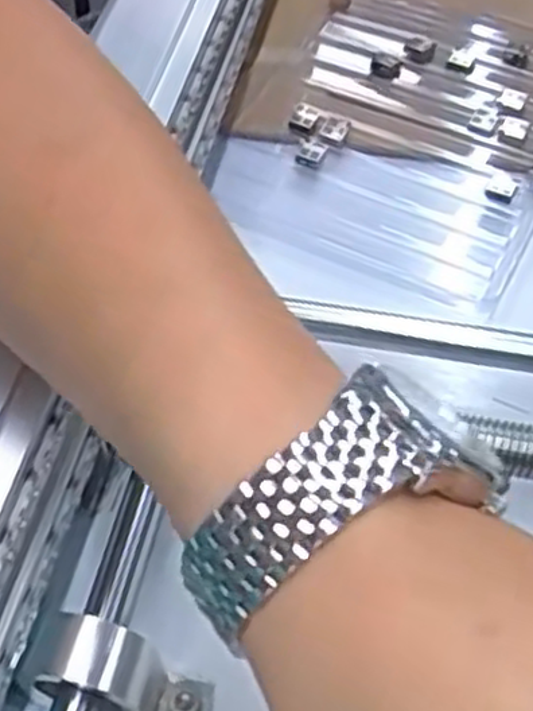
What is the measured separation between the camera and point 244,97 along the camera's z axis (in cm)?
49.3

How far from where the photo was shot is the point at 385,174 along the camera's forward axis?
1.491 ft

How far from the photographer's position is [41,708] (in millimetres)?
315

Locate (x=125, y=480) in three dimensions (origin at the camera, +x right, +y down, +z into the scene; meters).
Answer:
(-0.058, 0.051, 0.367)

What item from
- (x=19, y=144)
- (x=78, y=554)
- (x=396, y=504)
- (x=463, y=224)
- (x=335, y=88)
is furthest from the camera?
(x=335, y=88)

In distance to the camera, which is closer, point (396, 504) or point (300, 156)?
point (396, 504)

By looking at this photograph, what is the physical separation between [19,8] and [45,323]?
0.339 feet

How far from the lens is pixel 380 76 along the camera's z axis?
0.502 metres

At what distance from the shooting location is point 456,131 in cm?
47.4

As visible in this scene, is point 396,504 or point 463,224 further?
point 463,224

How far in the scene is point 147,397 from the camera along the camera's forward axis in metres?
0.186

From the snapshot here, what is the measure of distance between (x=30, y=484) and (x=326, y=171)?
26.4cm

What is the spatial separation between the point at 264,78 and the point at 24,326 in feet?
1.052

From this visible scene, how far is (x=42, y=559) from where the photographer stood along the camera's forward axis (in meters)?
0.272

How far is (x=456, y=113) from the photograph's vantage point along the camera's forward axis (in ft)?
1.574

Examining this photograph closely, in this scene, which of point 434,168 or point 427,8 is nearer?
point 434,168

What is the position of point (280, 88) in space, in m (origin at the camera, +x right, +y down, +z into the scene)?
(0.008, -0.152, 0.496)

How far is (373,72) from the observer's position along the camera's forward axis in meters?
0.503

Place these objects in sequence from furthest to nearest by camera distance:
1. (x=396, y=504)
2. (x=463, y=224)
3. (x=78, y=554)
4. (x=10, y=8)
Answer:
(x=463, y=224) → (x=78, y=554) → (x=10, y=8) → (x=396, y=504)

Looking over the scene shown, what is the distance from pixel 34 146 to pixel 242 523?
0.115 m

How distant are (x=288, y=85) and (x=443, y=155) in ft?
0.327

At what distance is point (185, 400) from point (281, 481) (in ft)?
0.083

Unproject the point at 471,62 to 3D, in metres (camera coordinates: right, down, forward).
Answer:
(0.118, -0.169, 0.504)
